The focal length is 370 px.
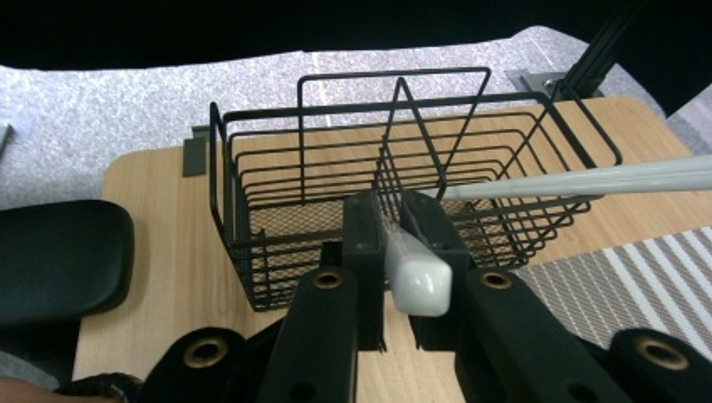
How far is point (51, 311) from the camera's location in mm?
237

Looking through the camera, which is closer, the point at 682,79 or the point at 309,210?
the point at 309,210

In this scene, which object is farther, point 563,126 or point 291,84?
point 291,84

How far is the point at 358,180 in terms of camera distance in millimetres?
340

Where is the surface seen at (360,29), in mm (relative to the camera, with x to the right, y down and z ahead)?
(15, -520, 1104)

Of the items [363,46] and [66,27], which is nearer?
[66,27]

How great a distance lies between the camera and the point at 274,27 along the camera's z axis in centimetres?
103.1

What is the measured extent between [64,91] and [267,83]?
67.6cm

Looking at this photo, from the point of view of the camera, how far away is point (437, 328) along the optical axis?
0.256 feet

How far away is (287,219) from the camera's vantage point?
0.309 meters

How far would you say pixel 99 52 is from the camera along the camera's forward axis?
0.986 metres

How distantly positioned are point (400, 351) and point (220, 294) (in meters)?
0.139

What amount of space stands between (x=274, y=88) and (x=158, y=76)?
0.417 metres

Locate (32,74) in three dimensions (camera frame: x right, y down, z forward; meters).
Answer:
(-1.117, -0.437, 1.256)

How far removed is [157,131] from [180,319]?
1.080 metres

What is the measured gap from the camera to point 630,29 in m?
1.127

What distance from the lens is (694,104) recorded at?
1.437m
